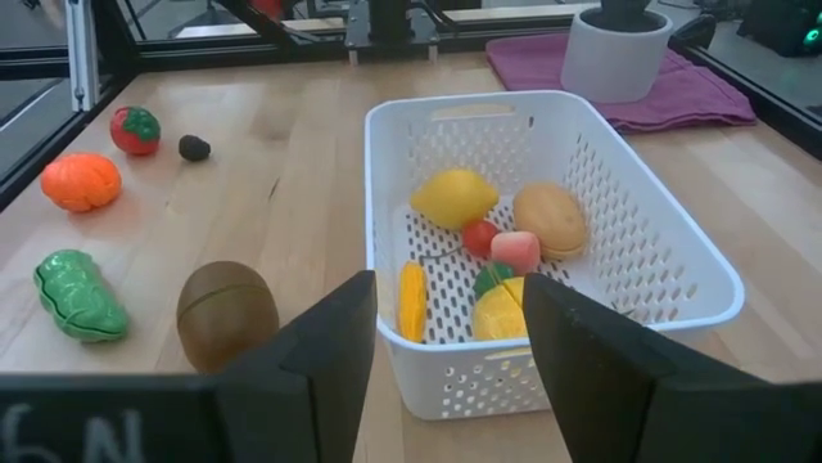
Which side of the lemon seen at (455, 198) needs a block so the orange toy fruit seen at (81, 184) can't slide sideways into it, left or right, from the camera's view?
left

Suppose a pointer is wrongly resting on the orange toy fruit seen at (81, 184) instead of the lemon. To fix it, should it slide right or left in the picture?
right

